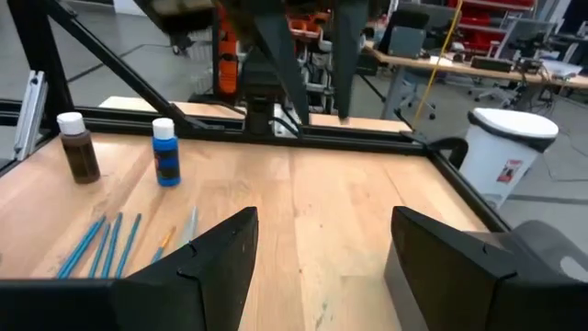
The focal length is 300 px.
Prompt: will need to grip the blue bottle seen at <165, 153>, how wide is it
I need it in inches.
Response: approx. 1.2 in

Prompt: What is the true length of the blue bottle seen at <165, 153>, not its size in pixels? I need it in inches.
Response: approx. 4.1 in

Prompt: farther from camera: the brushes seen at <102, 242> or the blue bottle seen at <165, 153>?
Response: the blue bottle

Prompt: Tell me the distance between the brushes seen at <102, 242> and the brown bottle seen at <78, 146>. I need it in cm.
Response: approx. 14.6 cm

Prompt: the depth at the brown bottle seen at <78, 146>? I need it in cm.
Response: approx. 39.6 cm

